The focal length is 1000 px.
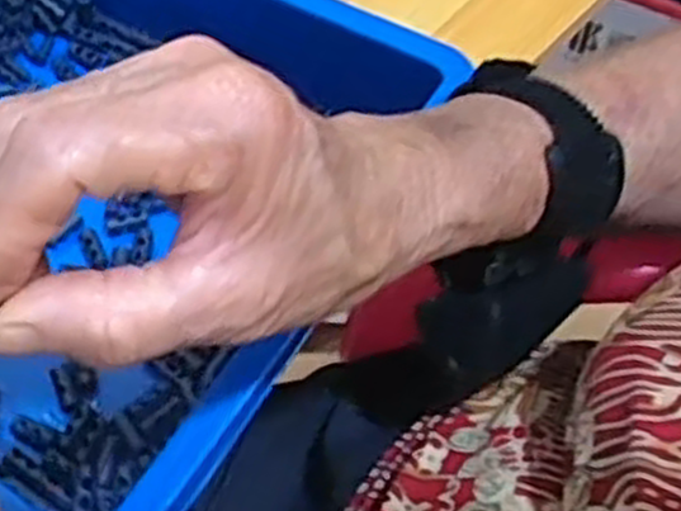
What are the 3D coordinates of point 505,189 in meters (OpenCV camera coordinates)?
(0.049, -0.020, 0.312)

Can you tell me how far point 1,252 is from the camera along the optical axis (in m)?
0.214

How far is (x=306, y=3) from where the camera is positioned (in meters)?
0.418

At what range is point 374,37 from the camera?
0.409 meters

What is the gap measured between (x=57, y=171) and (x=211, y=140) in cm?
3.5

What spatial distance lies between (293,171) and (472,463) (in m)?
0.146

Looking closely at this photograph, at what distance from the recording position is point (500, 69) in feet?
1.124

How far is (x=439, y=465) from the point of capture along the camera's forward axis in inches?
13.67

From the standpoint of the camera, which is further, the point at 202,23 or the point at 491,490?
the point at 202,23

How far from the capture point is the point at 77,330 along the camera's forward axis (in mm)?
228

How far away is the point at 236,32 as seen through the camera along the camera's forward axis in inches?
17.04

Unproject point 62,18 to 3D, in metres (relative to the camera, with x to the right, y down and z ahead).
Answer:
(-0.139, -0.119, 0.482)

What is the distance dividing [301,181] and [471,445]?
0.149 meters

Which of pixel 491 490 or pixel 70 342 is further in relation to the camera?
pixel 491 490

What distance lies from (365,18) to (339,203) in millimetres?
182

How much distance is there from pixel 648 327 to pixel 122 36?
0.287 metres

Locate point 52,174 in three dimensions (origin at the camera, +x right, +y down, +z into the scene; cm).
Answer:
(-6.1, -1.7, 20.8)

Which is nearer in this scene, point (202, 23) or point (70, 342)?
point (70, 342)

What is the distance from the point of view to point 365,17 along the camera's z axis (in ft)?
1.354

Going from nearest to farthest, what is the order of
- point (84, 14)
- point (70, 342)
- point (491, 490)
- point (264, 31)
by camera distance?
point (70, 342) → point (491, 490) → point (264, 31) → point (84, 14)

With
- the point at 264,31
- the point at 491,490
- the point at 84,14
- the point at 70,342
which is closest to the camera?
the point at 70,342

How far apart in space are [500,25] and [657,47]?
0.511ft

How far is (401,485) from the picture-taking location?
340mm
